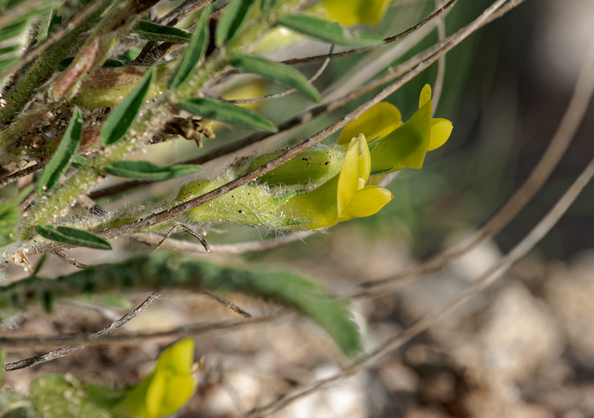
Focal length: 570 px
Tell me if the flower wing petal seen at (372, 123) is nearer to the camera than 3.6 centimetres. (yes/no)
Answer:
no
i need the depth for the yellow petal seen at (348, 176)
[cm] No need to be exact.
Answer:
approximately 6 centimetres
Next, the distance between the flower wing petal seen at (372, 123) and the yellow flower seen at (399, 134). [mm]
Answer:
approximately 6 millimetres
